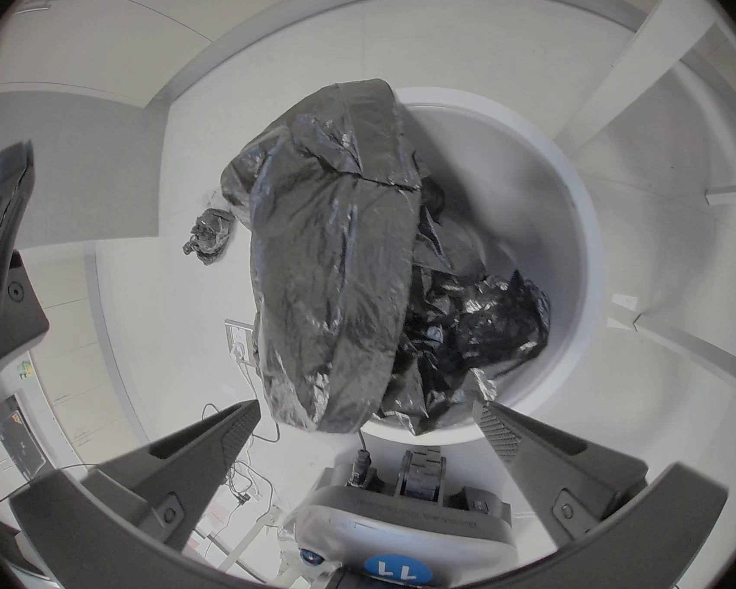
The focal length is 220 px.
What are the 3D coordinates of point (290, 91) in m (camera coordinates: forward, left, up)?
(0.364, 0.164, 0.433)

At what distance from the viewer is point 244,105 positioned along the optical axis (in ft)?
1.34

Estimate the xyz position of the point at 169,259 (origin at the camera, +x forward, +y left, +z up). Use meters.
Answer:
(0.592, 0.662, 0.117)

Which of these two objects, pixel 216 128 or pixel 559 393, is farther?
pixel 216 128

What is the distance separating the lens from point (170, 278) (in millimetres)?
604

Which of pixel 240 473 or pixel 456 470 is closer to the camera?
pixel 456 470

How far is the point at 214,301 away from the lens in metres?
0.55

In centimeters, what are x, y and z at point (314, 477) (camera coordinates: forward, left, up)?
(54.0, 15.4, -53.7)

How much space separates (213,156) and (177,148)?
0.25 meters

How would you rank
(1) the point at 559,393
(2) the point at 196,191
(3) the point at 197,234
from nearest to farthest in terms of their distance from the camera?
1. (1) the point at 559,393
2. (3) the point at 197,234
3. (2) the point at 196,191

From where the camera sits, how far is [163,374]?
0.76 metres

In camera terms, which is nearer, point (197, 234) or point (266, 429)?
point (197, 234)

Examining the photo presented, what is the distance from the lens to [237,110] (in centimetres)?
41.7

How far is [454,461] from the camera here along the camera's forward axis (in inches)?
14.77

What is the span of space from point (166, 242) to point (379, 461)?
2.960ft

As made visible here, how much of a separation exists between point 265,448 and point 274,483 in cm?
19.3

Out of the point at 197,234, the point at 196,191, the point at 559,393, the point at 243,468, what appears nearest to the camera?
the point at 559,393

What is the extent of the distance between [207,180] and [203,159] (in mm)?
76

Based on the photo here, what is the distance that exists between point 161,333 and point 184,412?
382 mm

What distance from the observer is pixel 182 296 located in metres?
0.59

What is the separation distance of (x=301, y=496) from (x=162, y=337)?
2.633 ft

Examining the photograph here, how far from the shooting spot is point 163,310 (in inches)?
25.66

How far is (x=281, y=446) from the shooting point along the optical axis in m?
0.56
